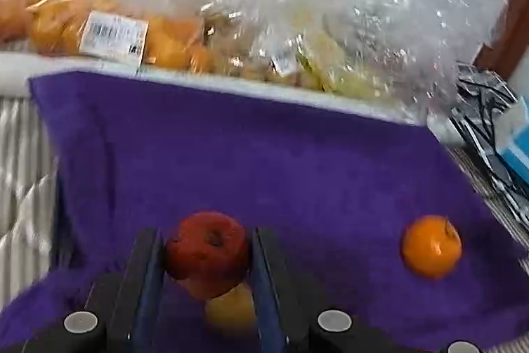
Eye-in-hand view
Q: Tell me the distance from the camera to the oval orange fruit at x=432, y=245. Give it in inches. Leave out the unit.
A: 10.1
Q: Determine the physical width of the red fruit at x=210, y=252. Give it in inches. Leave out the unit.
A: 0.9
Q: What distance separates the oval orange fruit at x=432, y=245 from the red fruit at x=210, y=252 (inches)? Leave out the unit.
A: 8.6
